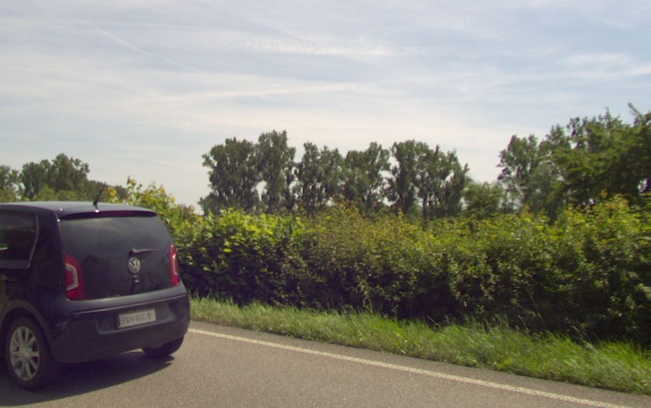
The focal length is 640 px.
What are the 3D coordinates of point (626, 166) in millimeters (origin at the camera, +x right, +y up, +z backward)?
(11077, 1377, -26476)

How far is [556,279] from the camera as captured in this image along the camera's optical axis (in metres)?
7.97

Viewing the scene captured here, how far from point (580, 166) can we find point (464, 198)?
19.2 feet

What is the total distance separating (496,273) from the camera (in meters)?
8.40

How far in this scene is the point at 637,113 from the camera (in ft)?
84.8

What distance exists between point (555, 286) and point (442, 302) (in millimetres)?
1485

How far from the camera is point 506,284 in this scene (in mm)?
8187

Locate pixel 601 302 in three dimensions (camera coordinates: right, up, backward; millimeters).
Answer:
(2948, -1032, -7660)

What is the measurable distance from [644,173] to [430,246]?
19994 millimetres

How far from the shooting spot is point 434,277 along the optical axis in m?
8.72

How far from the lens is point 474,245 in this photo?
9054mm

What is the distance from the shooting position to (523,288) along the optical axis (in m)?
8.21

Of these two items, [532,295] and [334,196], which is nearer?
[532,295]

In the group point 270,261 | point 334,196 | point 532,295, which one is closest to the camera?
point 270,261

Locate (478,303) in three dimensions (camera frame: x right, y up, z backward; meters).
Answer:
(1.85, -1.20, -8.50)

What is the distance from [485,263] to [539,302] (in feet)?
2.52

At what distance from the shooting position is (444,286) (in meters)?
8.76

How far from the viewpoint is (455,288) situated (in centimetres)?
865

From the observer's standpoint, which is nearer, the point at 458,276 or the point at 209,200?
the point at 209,200

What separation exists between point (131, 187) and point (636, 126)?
884 inches

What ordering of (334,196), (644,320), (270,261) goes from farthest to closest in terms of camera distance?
1. (334,196)
2. (644,320)
3. (270,261)

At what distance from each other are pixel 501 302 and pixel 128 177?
24.0 feet

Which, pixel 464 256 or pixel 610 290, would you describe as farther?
pixel 464 256
